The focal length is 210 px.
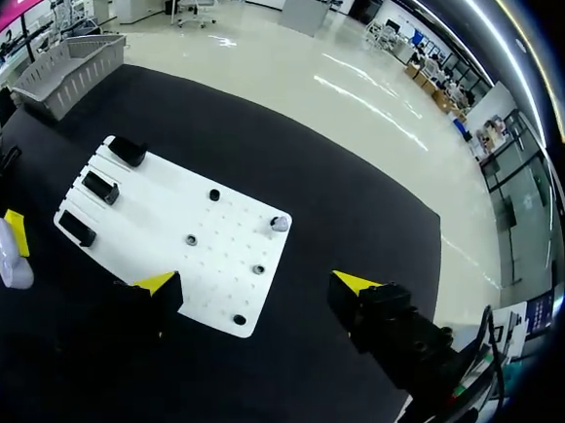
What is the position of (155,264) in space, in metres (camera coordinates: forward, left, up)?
(0.186, 0.135, -0.059)

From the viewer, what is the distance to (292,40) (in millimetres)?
2231

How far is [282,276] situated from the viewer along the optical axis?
23.4 centimetres

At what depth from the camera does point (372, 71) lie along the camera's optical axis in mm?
2704

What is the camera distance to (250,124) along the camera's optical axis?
305mm

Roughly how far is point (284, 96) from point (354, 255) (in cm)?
165.9

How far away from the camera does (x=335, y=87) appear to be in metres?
1.94

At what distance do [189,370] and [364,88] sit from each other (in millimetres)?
3009

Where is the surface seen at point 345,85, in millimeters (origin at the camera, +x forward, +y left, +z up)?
(2059, -794, 1500)

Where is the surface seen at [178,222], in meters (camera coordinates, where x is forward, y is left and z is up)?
(0.211, 0.116, -0.013)

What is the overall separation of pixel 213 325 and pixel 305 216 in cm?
17.7

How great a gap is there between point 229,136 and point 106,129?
0.681ft

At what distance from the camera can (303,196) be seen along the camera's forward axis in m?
0.28

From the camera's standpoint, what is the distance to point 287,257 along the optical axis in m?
0.25

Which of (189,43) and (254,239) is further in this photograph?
(189,43)

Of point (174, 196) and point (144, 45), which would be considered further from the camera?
point (144, 45)

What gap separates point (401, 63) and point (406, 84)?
1900 mm

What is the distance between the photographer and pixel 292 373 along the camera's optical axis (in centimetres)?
19.3

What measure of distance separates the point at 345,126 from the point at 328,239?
5.522 feet

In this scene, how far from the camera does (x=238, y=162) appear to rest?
0.27 m

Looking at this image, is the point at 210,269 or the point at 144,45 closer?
the point at 210,269

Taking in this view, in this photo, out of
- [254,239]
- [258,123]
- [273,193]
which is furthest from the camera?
[258,123]

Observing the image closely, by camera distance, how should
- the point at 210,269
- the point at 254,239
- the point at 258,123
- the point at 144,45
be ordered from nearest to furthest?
1. the point at 210,269
2. the point at 254,239
3. the point at 258,123
4. the point at 144,45
